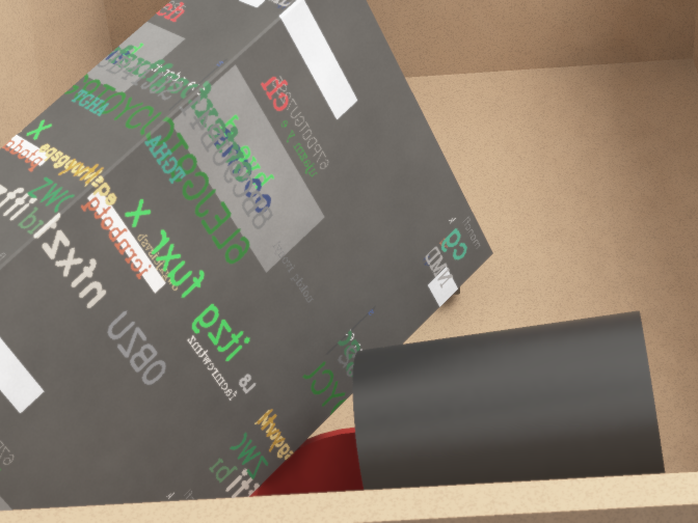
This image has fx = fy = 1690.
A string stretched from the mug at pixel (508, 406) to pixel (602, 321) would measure 2.0 in.
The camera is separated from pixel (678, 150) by 40.1 in.
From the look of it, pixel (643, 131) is 40.8 in from the camera.
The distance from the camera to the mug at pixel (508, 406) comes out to 23.4 in.
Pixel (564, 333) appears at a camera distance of 24.0 in.
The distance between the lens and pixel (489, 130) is 41.3 in.
